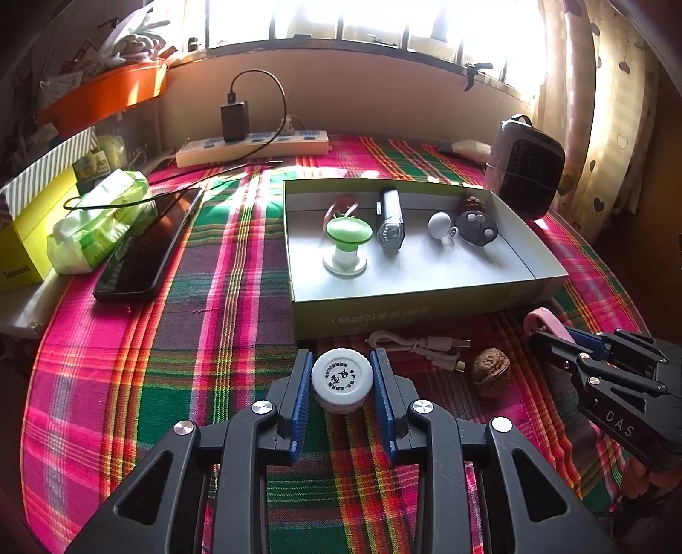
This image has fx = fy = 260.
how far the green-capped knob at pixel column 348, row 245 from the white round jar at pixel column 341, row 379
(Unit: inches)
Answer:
About 4.0 in
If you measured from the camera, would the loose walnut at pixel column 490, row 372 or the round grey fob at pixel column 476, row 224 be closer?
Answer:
The loose walnut
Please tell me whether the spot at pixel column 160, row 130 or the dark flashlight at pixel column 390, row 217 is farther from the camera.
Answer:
The spot at pixel column 160, row 130
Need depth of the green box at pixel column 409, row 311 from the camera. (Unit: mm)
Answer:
About 154 mm
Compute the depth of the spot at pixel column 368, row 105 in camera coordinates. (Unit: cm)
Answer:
About 46.5 cm
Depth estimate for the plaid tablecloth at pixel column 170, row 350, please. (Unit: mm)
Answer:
About 141 mm
